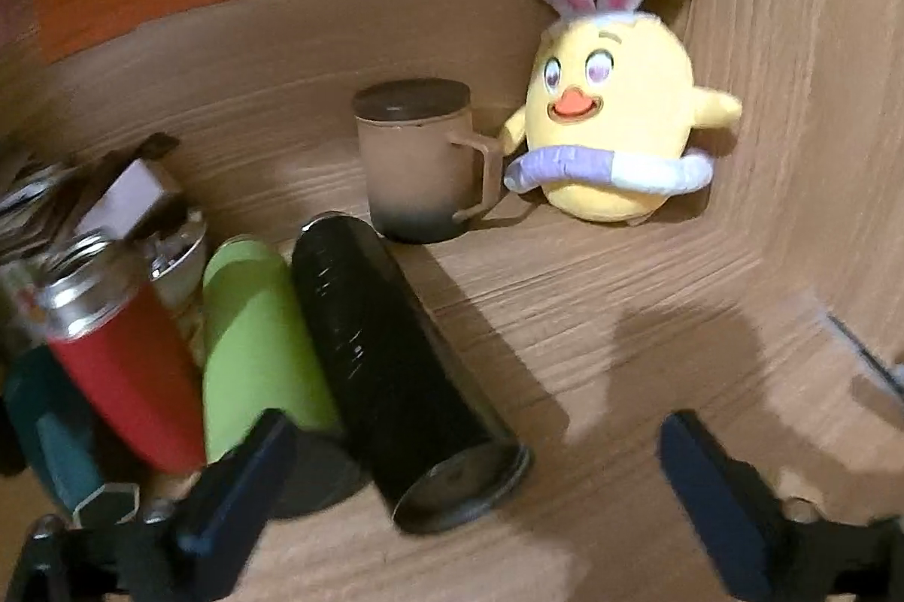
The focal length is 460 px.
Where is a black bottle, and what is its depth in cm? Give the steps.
Pixel: (396, 364)
Edge pixels: (337, 408), (441, 336)
Apparent span = sqrt((441 - 337)^2 + (408 - 336)^2) = 126 px
Physical span: about 5.6 cm
Distance from the camera = focal length * physical span / apparent span = 460 * 5.6 / 126 = 20.4 cm
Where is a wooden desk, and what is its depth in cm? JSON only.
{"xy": [553, 342], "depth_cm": 27.9}
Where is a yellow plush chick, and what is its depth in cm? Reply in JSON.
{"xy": [618, 131], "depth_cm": 30.9}
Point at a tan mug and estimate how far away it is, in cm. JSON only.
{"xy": [415, 161], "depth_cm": 31.8}
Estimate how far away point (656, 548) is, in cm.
17.1
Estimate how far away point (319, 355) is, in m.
0.21
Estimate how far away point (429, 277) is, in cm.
33.4
